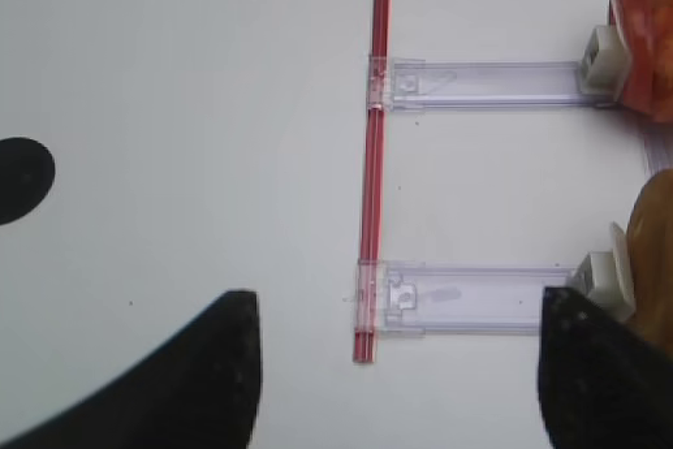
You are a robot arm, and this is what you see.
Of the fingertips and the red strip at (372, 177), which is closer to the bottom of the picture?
the fingertips

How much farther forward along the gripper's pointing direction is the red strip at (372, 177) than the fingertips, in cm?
25.1 centimetres

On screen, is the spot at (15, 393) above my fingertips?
no

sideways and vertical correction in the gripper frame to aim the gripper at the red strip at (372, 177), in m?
0.012 metres to the left, 0.063 metres down

